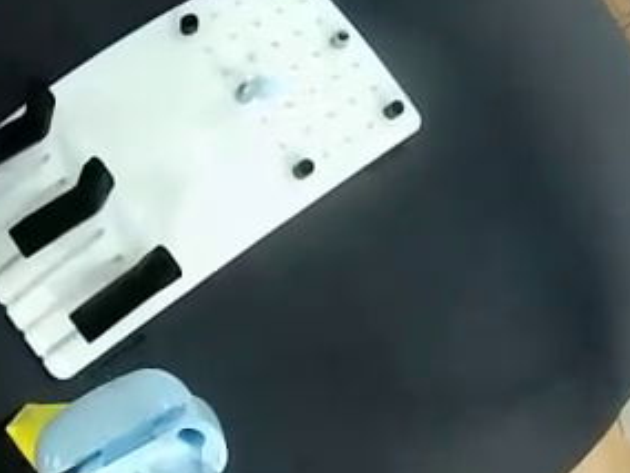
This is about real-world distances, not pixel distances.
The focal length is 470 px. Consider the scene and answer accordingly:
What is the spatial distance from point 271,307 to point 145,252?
8.5 centimetres

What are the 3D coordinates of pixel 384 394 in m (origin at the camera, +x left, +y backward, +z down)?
(-0.051, -0.309, 0.106)

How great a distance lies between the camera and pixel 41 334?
241mm

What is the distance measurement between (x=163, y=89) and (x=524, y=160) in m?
0.28

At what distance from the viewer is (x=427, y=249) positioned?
32.5 centimetres

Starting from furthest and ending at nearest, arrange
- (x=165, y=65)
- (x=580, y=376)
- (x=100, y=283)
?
(x=580, y=376)
(x=165, y=65)
(x=100, y=283)

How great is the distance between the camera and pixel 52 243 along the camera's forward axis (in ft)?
0.81

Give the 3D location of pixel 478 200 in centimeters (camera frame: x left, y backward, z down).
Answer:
(-12.3, -34.1, -3.0)

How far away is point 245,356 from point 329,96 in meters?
0.18

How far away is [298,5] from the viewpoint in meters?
0.31

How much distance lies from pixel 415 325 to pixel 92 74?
0.889 ft

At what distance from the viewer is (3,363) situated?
0.777 ft

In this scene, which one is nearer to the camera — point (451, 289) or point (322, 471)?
point (322, 471)

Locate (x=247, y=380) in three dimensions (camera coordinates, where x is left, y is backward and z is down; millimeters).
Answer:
(41, -282, 90)

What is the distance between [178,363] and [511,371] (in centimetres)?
25.6

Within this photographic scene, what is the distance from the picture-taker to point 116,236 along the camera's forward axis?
26.0cm

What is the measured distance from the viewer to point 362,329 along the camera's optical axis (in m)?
0.31

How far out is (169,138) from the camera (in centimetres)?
27.4

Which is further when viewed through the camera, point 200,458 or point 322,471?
point 322,471

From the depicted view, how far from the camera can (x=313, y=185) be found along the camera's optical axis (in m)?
0.30

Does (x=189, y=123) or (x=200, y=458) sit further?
(x=189, y=123)

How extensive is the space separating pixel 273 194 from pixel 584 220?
284mm

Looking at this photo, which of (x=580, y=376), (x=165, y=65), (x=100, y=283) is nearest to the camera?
(x=100, y=283)
